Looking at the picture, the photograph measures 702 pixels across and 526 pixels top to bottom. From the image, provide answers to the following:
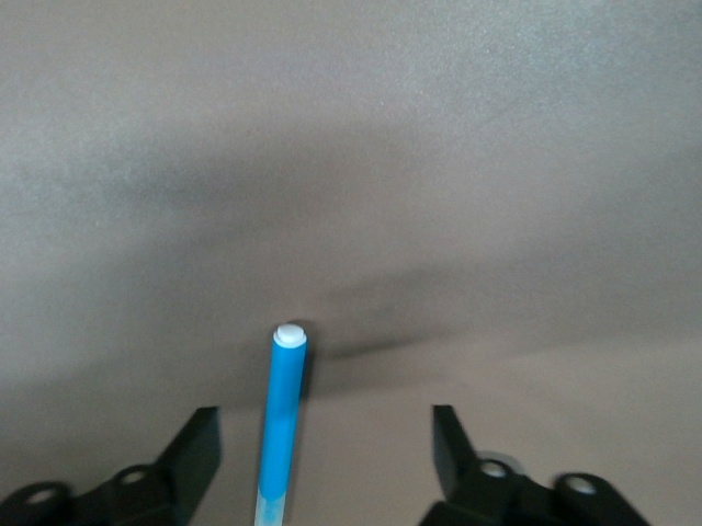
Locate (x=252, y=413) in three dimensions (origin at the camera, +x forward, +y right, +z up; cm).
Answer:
(22.1, -5.3, -7.8)

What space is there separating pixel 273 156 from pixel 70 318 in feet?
0.424

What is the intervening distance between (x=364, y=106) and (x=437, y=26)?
0.132ft

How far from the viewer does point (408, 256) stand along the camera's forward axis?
19.2 centimetres

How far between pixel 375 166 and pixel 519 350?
11.3cm

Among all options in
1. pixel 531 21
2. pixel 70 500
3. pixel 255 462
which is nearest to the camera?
pixel 70 500

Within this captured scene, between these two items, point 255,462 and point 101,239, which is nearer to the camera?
point 101,239

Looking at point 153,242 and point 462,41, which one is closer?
point 462,41

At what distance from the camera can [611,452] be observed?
0.735 ft

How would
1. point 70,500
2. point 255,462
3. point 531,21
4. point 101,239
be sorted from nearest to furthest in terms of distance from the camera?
point 70,500, point 531,21, point 101,239, point 255,462

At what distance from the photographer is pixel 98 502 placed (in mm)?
104

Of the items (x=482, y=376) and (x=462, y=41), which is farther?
(x=482, y=376)

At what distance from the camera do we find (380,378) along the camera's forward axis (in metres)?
0.212

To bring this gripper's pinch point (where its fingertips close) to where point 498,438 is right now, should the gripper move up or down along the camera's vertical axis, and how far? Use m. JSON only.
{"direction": "down", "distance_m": 0.032}

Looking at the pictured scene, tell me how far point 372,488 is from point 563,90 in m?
0.218

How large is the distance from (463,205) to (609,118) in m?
0.067

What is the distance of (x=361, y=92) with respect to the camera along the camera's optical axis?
170mm

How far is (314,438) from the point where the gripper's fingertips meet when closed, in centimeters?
7.0

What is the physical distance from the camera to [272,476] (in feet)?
0.703

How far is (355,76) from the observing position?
0.552ft

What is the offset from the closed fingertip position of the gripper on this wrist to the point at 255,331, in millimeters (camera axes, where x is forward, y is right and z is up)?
(41, -37, 27)

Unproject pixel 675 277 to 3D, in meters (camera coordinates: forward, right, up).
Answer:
(0.192, 0.147, -0.006)

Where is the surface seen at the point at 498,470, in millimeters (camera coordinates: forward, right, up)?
(106, 36, -52)

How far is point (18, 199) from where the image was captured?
0.187 m

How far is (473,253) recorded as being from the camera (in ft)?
0.625

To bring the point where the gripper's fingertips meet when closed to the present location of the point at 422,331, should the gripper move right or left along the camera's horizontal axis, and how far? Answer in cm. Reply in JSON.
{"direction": "right", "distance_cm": 4.4}

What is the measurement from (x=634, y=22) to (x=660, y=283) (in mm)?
112
